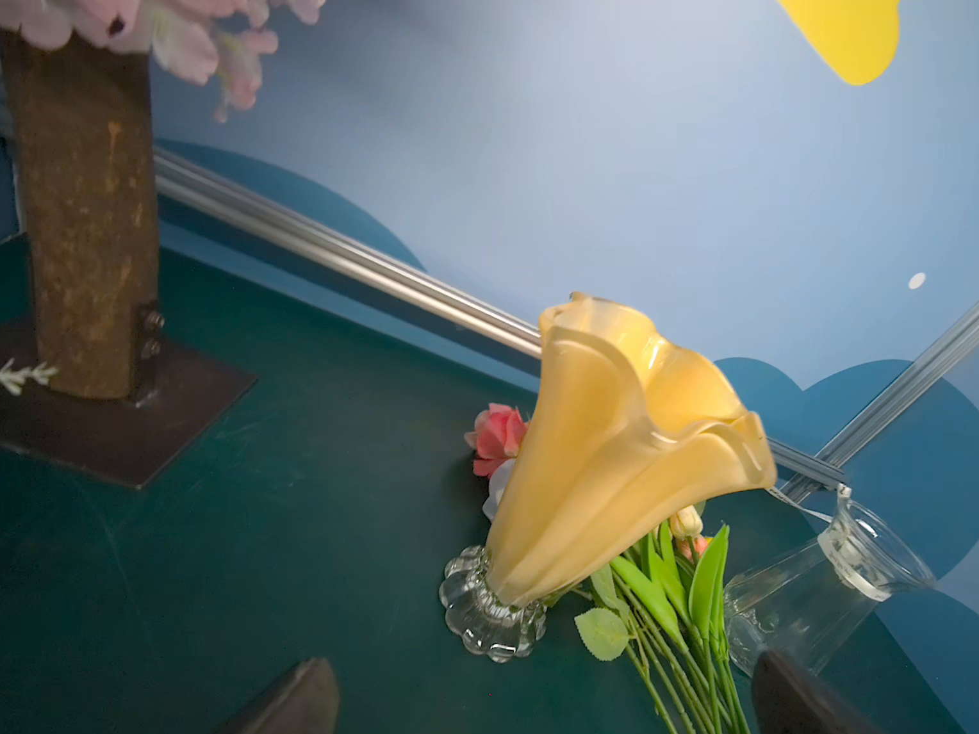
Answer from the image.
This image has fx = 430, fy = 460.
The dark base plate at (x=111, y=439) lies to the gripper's left.
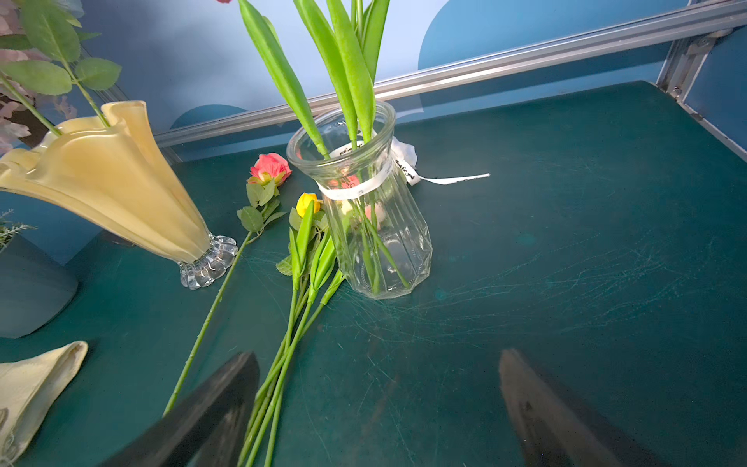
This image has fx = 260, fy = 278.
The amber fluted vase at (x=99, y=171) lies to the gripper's left.
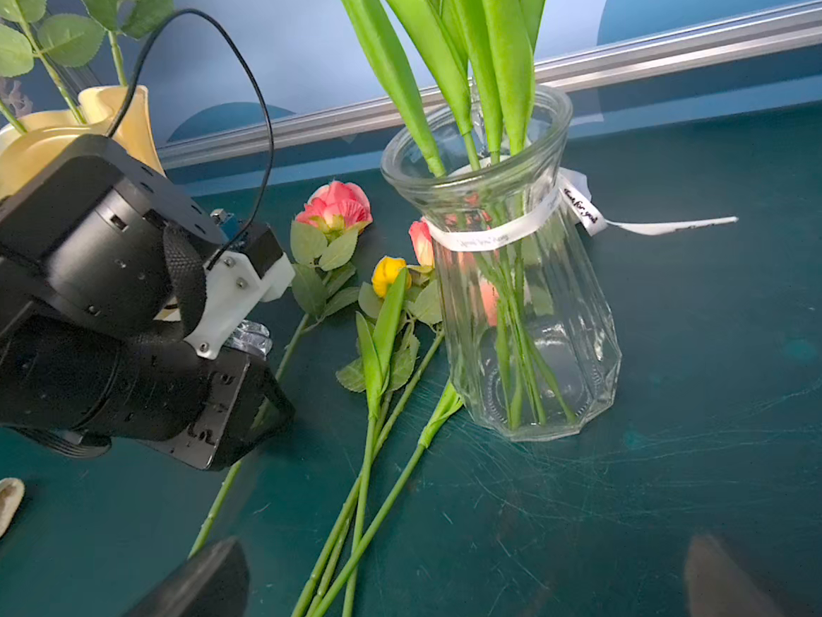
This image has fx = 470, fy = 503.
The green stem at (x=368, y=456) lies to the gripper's left.
